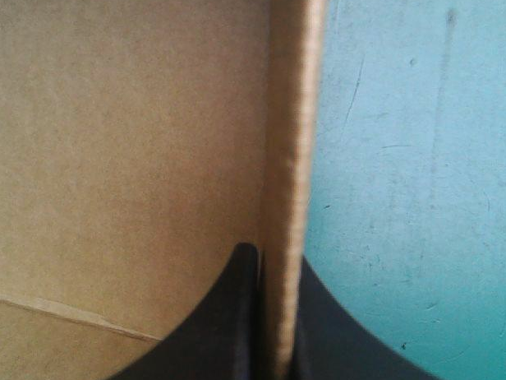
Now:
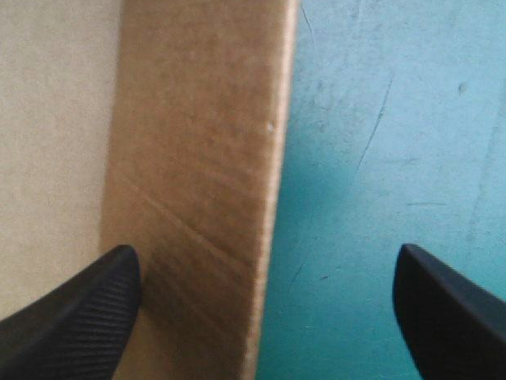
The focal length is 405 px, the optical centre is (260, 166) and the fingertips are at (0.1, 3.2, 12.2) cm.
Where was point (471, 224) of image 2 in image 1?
[432, 160]
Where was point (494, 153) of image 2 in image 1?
[442, 106]
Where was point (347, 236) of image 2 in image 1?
[341, 173]
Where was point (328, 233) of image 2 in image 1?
[327, 172]
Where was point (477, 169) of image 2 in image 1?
[431, 118]
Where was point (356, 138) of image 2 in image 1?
[342, 101]
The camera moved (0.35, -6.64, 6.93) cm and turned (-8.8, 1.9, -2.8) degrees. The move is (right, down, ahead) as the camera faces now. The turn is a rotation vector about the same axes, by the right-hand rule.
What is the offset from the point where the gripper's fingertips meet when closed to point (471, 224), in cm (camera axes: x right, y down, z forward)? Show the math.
In image 1: (432, 160)
Lens distortion: small
Without the rotation = (432, 160) rotated by (8.8, -1.9, 2.8) degrees = (420, 106)
Parallax in y = 106 - 224 = -118 px
Pixels from centre = 106 - 166 = -60 px
Depth = (focal length · move down - pixels from centre · move ahead) / parallax = (405 · (-6.64) - (-60) · 6.93) / (-118) = (-2689.2 - (-415.8)) / (-118) = -2273.4 / (-118) = 19.3 cm
Right of the camera = (x - centre x) · depth / focal length = (471 - 260) · 19.3 / 405 = 10.1 cm
Down from the camera = (y - centre y) · depth / focal length = (224 - 166) · 19.3 / 405 = 2.8 cm
From the fingertips = (right, down, depth) - fingertips = (10.1, 2.8, 19.3) - (0.1, 3.2, 12.2) = (10.0, -0.4, 7.1) cm
Between the fingers? no
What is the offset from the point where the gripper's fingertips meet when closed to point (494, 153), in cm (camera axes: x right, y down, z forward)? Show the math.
In image 1: (442, 106)
Lens distortion: small
Without the rotation = (442, 106) rotated by (8.8, -1.9, 2.8) degrees = (436, 51)
Parallax in y = 51 - 153 = -102 px
Pixels from centre = 51 - 166 = -115 px
Depth = (focal length · move down - pixels from centre · move ahead) / parallax = (405 · (-6.64) - (-115) · 6.93) / (-102) = (-2689.2 - (-796.95)) / (-102) = -1892.25 / (-102) = 18.6 cm
Right of the camera = (x - centre x) · depth / focal length = (494 - 260) · 18.6 / 405 = 10.7 cm
Down from the camera = (y - centre y) · depth / focal length = (153 - 166) · 18.6 / 405 = -0.6 cm
From the fingertips = (right, down, depth) - fingertips = (10.7, -0.6, 18.6) - (0.1, 3.2, 12.2) = (10.6, -3.8, 6.4) cm
Between the fingers? no
